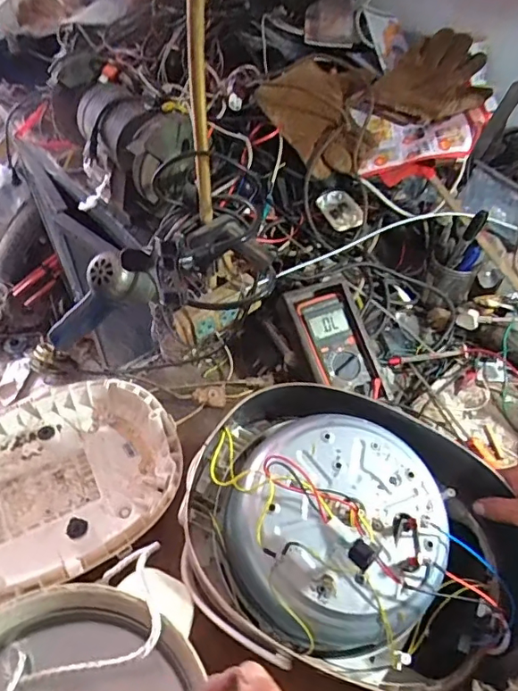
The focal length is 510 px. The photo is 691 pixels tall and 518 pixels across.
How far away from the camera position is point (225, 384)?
781 millimetres

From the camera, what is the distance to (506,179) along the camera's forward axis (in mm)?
895

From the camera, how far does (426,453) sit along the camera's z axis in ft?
2.088

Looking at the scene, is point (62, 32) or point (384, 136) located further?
point (62, 32)

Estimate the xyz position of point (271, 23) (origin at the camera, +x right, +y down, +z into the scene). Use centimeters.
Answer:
(2.6, -63.4, 100.2)

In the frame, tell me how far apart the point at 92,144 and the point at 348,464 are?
2.579 feet

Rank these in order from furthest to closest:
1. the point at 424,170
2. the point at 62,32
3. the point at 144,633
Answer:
the point at 62,32, the point at 424,170, the point at 144,633

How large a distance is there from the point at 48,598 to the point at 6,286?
5.616 feet

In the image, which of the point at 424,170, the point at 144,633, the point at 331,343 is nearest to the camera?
the point at 144,633

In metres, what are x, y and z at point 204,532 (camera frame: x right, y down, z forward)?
(-0.060, 0.203, 0.553)

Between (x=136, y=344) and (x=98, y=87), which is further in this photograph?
(x=136, y=344)

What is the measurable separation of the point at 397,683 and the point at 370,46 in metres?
1.123

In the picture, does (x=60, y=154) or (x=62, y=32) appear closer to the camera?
(x=60, y=154)

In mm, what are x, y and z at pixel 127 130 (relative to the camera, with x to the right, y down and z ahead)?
(-233, -379, 898)

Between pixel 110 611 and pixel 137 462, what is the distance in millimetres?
258

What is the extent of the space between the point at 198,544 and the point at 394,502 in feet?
0.707

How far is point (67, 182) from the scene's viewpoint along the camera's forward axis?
46.09 inches

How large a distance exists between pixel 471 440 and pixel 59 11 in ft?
6.928

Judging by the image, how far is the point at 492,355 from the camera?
0.799 m

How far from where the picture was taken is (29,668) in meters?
0.439

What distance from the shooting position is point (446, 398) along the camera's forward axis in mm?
776

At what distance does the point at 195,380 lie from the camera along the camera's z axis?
0.803 m

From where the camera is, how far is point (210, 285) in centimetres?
73.0
